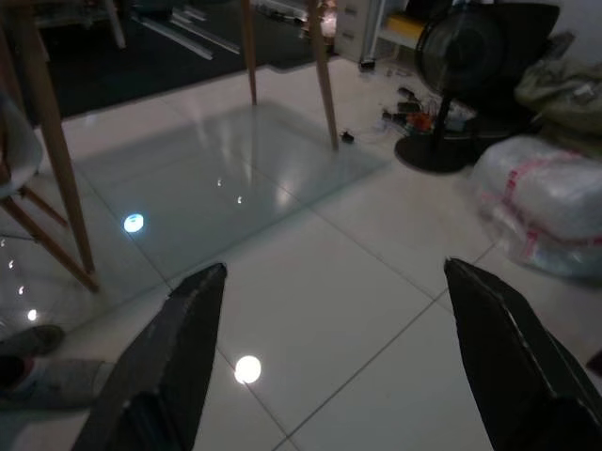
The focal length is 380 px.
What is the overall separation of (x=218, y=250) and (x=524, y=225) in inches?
38.57

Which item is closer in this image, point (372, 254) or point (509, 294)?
point (509, 294)

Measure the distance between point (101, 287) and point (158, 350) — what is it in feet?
3.874

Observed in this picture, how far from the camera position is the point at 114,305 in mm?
1056

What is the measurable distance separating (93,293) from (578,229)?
1394mm

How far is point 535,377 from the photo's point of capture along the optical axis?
6.9 centimetres

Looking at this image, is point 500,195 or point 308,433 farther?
point 500,195

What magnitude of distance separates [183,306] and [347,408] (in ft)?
2.928

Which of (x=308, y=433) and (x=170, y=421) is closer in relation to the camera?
(x=170, y=421)

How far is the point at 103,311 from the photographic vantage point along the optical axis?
1.039 m

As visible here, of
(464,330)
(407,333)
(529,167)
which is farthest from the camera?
(529,167)

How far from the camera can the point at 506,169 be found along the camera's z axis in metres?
1.242

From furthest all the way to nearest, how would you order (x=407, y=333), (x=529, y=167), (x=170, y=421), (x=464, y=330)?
(x=529, y=167)
(x=407, y=333)
(x=464, y=330)
(x=170, y=421)

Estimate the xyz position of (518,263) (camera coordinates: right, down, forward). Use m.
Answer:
(0.690, 0.126, 1.203)

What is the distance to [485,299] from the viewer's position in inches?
3.47

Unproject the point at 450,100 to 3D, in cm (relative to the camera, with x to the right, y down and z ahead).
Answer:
(59.7, -49.9, 152.6)

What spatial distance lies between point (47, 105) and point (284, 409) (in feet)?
2.994

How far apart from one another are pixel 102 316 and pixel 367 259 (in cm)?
78.3

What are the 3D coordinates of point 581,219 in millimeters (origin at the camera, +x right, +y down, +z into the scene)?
(785, -12, 1057)

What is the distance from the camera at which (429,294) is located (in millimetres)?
1112

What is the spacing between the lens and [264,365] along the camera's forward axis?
3.089 feet

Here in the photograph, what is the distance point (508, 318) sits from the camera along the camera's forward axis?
0.262ft

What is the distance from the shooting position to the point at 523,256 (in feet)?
3.888
